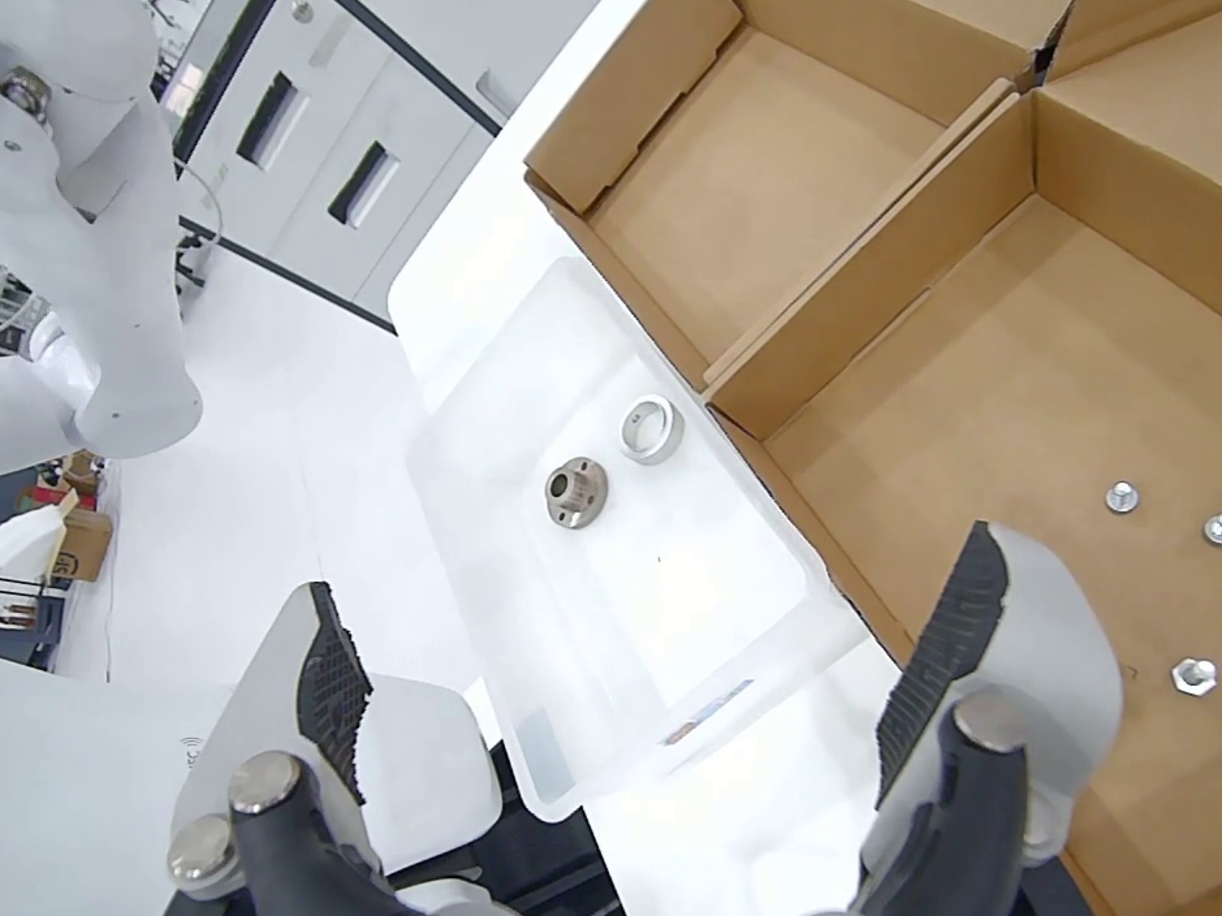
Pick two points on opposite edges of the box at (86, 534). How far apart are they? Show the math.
Real span ≈ 41.8 cm
Endpoints: (76, 578), (92, 511)
Span in pixels = √((92 - 76)² + (578 - 511)²) = 69 px
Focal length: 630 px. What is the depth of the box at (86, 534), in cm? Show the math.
Depth = focal length × real span / span in pixels = 630 × 41.8 / 69 = 381.7 cm
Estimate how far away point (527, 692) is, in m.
0.38
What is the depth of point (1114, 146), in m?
0.26
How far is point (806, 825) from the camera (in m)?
0.33
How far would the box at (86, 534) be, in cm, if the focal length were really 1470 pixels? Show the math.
Depth = focal length × real span / span in pixels = 1470 × 41.8 / 69 = 890.5 cm
